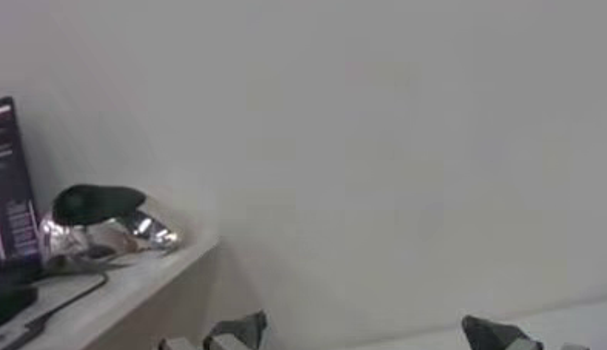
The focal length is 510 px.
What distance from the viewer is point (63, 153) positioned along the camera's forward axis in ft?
2.537

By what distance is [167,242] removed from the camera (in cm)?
68.6

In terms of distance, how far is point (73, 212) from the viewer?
680 millimetres

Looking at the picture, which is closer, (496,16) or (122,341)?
(496,16)

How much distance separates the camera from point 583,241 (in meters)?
0.634

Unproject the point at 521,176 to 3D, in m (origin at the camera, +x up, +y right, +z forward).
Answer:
(-0.002, 0.286, 0.641)

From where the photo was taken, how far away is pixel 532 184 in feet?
2.098

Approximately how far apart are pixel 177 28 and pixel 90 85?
15.5cm

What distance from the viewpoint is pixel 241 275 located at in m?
0.745

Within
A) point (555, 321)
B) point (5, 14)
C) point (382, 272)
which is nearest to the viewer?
point (555, 321)

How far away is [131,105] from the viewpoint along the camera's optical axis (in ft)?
2.427

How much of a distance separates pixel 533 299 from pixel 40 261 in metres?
0.684

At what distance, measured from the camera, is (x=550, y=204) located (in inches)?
25.09

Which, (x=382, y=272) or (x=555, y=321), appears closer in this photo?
(x=555, y=321)

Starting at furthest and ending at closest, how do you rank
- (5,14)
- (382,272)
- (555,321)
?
(5,14) → (382,272) → (555,321)

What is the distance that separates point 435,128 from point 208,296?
1.341 ft

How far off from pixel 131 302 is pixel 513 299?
1.585ft

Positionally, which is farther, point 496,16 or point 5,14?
point 5,14

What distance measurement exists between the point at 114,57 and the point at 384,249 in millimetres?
458

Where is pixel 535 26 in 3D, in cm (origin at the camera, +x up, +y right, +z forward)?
(18.3, 28.8, 61.3)

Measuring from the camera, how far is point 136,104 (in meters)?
0.738

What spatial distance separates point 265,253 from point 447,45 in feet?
1.234

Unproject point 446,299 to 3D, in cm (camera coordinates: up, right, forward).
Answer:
(-17.4, 19.9, 68.4)
